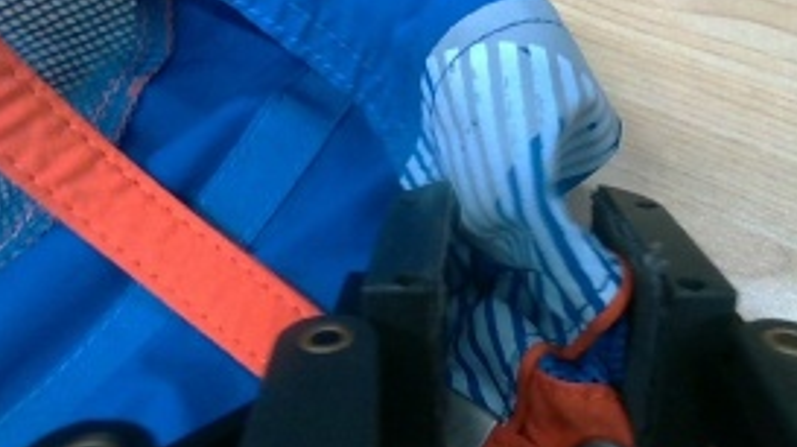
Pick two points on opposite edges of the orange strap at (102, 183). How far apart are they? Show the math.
True size ≈ 1.2 cm
Edges: (69, 226), (125, 155)
Size in pixels = √((125 − 69)² + (226 − 155)²) = 90 px
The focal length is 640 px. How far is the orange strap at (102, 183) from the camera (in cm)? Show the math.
Depth = focal length × true size / size in pixels = 640 × 1.2 / 90 = 8.5 cm
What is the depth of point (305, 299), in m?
0.091
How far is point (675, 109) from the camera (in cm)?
12.9
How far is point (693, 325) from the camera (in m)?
0.071
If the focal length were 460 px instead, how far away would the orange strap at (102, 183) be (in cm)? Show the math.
Depth = focal length × true size / size in pixels = 460 × 1.2 / 90 = 6.1 cm
